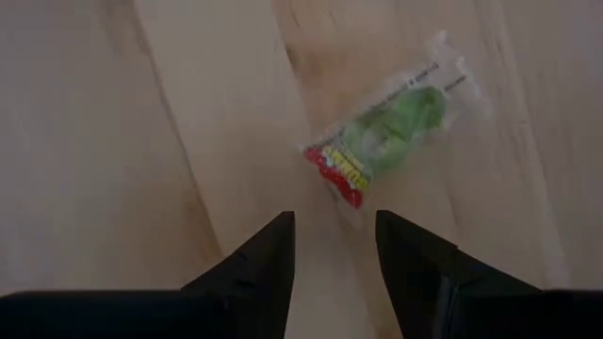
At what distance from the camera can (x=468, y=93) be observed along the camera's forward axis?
128 millimetres

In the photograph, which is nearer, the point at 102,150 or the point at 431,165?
the point at 102,150

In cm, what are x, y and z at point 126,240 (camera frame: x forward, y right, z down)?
(11.0, -6.4, 2.5)

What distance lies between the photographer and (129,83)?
107 mm

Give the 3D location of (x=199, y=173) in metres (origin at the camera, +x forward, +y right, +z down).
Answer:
(0.113, -0.039, 0.001)

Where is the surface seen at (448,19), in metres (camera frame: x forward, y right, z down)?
(0.125, 0.060, -0.063)

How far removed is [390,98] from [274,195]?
0.198 feet

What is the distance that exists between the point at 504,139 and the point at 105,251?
0.547 ft

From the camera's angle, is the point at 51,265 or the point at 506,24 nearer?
the point at 51,265

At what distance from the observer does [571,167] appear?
0.454 feet

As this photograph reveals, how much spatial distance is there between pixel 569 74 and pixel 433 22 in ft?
0.228

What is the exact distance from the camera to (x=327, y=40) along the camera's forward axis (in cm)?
11.8

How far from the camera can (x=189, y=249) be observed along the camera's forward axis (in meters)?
0.114

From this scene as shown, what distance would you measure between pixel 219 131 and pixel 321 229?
0.055m

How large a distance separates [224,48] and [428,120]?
85mm

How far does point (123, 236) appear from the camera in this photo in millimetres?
110

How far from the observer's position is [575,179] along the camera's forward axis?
0.139 meters

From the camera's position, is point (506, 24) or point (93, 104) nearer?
point (93, 104)

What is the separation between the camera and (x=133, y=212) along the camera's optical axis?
11.0 cm

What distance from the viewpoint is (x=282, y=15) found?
115mm

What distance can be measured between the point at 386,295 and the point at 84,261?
0.117 metres
